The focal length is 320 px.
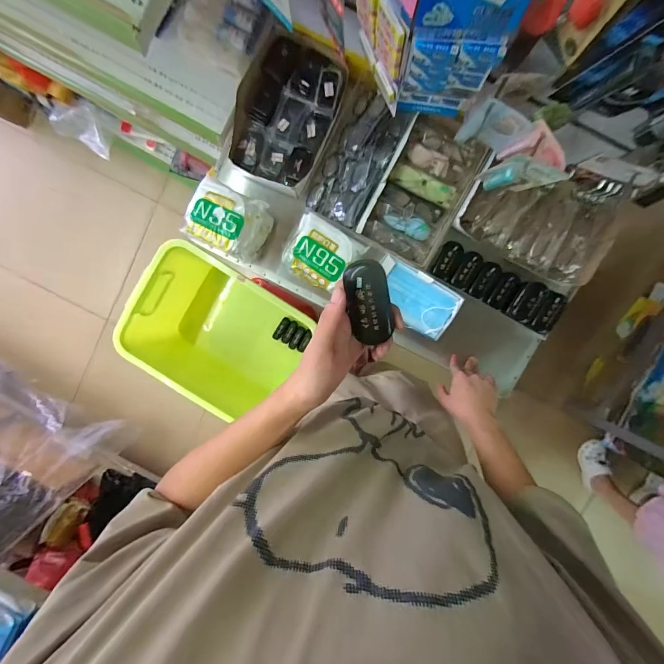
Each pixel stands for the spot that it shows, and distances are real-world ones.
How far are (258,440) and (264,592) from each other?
15.8 cm

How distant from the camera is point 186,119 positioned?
0.699 m

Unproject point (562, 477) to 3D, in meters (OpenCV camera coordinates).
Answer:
(1.261, 0.796, 1.762)

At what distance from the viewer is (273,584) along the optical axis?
9.00 inches

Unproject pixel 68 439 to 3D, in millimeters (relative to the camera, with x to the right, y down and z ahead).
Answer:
(-1123, 457, 1374)

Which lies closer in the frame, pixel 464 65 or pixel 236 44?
pixel 464 65

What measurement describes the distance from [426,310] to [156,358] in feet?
2.994

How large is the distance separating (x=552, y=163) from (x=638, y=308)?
1.348 meters

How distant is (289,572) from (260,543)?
0.030m

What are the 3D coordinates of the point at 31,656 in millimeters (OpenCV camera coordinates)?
(-182, 196, 196)

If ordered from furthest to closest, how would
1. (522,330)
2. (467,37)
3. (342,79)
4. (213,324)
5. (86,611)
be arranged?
(213,324) → (522,330) → (342,79) → (467,37) → (86,611)

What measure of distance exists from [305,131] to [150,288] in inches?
23.58

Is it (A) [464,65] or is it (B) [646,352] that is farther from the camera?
(B) [646,352]

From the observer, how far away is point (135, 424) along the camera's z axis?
1.465 meters

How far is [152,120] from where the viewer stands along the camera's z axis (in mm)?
1032

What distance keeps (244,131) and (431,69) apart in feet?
1.423

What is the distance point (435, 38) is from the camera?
0.350m

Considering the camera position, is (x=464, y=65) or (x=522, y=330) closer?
(x=464, y=65)

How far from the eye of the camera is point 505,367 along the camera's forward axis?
739 mm

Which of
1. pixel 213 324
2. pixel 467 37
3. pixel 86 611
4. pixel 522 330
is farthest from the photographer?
pixel 213 324

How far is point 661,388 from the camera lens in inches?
49.62

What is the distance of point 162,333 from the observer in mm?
1095

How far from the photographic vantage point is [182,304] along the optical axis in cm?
111.7
